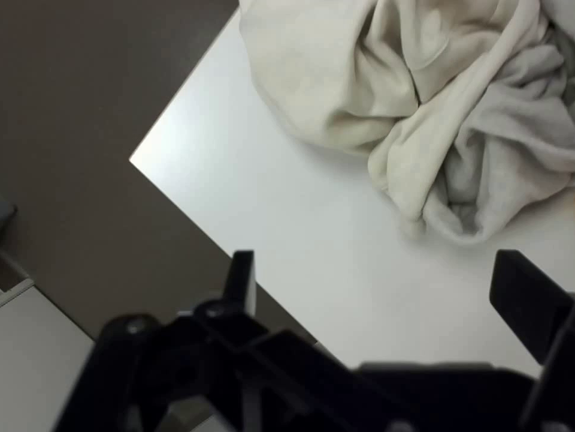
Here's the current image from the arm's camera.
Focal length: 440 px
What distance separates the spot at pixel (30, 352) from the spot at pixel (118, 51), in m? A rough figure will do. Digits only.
1.5
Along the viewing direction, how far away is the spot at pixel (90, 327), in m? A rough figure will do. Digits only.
2.4
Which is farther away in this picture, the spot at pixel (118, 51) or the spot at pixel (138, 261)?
spot at pixel (138, 261)
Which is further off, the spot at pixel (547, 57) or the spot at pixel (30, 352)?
spot at pixel (30, 352)
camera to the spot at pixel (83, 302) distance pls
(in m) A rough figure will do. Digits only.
2.3
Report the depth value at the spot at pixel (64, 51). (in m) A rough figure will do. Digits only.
1.8
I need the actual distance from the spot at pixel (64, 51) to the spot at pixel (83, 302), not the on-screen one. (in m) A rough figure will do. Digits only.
1.3
